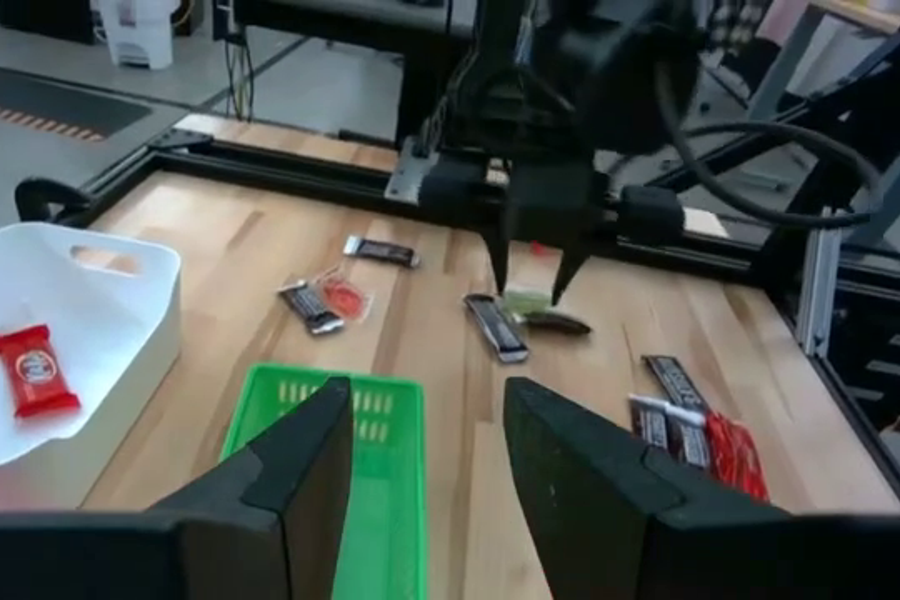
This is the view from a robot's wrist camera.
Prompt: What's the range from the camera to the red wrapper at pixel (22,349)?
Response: 38.8 cm

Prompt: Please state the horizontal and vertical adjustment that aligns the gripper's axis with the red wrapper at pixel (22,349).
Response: 27.2 cm to the left / 10.7 cm down

